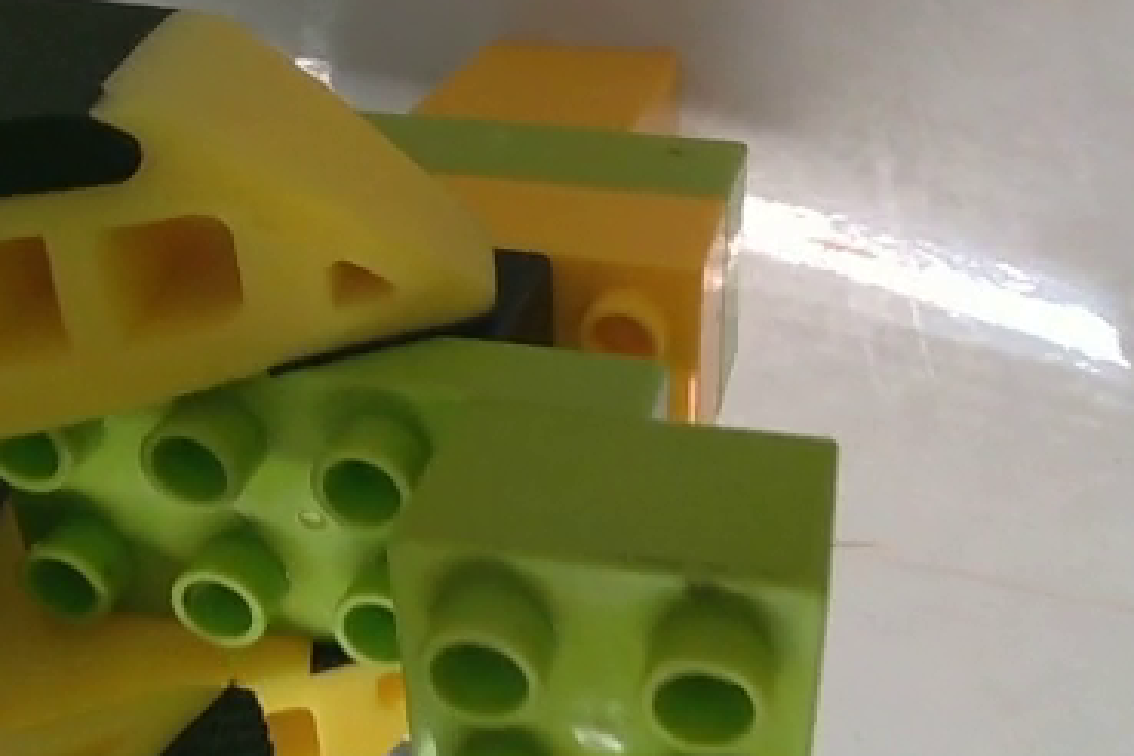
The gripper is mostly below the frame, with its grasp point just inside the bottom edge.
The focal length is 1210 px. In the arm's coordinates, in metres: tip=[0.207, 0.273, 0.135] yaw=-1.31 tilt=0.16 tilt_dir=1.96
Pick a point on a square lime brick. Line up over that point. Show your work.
Square lime brick: at (616, 643)
Going straight down, the gripper lands at: (712, 748)
Gap right in the picture ≈ -0.007 m
Gap up in the picture ≈ 0.011 m
Picture right, in the arm's axes = (cos(yaw), sin(yaw)) = (cos(-1.31), sin(-1.31)) = (0.258, -0.966)
Picture up, in the arm's axes = (-sin(yaw), cos(yaw)) = (0.966, 0.258)
Move = gap right × picture right + gap up × picture up = -0.007 × (0.258, -0.966) + 0.011 × (0.966, 0.258) = (0.009, 0.010) m
Target = tip + move = (0.207, 0.273) + (0.009, 0.010) = (0.216, 0.283) m
Length of the move = √(0.009² + 0.010²) = 0.013 m
Already lined up (within 0.02 m)? 0.013 < 0.02, so yes
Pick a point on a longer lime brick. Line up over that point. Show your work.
Longer lime brick: at (210, 477)
Going straight down, the gripper lands at: (712, 748)
Gap right in the picture ≈ -0.047 m
Gap up in the picture ≈ 0.011 m
Picture right, in the arm's axes = (cos(yaw), sin(yaw)) = (cos(-1.31), sin(-1.31)) = (0.258, -0.966)
Picture up, in the arm's axes = (-sin(yaw), cos(yaw)) = (0.966, 0.258)
Move = gap right × picture right + gap up × picture up = -0.047 × (0.258, -0.966) + 0.011 × (0.966, 0.258) = (-0.002, 0.048) m
Target = tip + move = (0.207, 0.273) + (-0.002, 0.048) = (0.205, 0.321) m
Length of the move = √((-0.002)² + 0.048²) = 0.048 m
Already lined up (within 0.02 m)? 0.048 ≥ 0.02, so no
